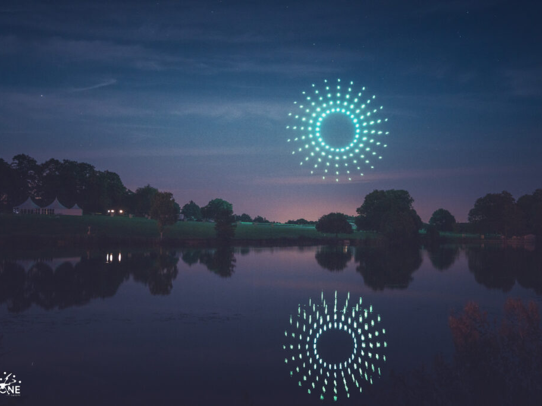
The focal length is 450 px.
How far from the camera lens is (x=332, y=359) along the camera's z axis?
471 inches

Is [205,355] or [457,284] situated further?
[457,284]

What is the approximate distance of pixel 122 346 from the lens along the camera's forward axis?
1287 centimetres

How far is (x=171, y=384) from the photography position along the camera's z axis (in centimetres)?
1003

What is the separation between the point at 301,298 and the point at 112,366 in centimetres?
1151

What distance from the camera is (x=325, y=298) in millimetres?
21518

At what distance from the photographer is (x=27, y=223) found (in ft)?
224

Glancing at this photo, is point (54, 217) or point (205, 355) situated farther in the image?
point (54, 217)

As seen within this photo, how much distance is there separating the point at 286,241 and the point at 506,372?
6681cm

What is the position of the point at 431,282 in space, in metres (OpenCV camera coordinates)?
(10.11, 4.99, 28.21)

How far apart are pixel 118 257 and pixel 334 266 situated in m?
19.5

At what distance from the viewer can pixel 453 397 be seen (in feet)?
28.9

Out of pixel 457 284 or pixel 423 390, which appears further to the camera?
pixel 457 284

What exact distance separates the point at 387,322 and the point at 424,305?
433 centimetres

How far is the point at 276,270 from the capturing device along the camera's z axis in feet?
109

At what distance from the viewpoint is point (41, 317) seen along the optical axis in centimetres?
1607

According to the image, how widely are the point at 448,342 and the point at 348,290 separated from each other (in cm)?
1061

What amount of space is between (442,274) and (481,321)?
913 inches

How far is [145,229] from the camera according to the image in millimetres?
76138

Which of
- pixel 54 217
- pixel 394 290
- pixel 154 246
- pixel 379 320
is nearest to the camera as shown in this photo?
pixel 379 320

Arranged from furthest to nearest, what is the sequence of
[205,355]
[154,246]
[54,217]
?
[54,217], [154,246], [205,355]

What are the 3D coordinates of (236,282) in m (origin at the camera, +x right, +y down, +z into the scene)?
(-2.02, 4.66, 26.59)

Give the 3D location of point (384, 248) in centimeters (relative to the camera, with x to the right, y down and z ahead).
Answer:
(1849, 738, 7311)
